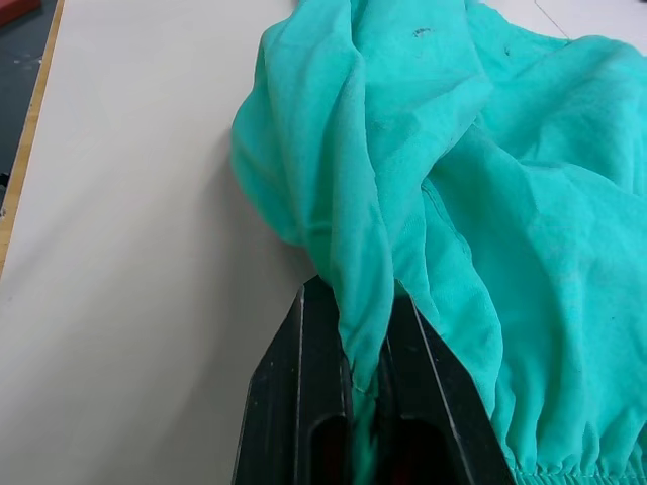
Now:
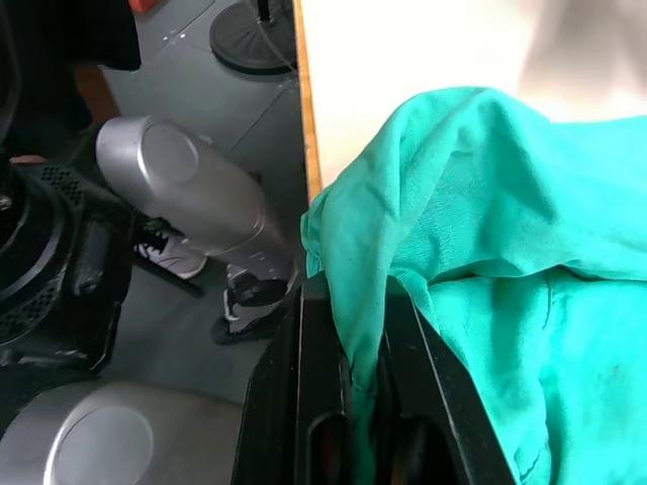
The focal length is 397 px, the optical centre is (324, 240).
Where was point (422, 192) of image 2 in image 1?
moved
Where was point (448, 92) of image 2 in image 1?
moved
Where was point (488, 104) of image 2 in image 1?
moved
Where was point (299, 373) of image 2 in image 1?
on the gripper
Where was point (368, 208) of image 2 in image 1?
moved
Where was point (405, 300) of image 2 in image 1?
on the gripper
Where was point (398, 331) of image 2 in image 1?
on the gripper
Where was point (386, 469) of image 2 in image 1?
on the gripper
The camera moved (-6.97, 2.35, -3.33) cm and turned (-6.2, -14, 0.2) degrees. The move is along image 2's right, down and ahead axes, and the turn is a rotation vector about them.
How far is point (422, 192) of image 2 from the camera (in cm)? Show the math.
Match in image 1: it moved, so can't triangulate
Estimated depth ≈ 7.9 cm
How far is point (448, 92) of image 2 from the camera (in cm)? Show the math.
Match in image 1: it moved, so can't triangulate
Estimated depth ≈ 8.8 cm
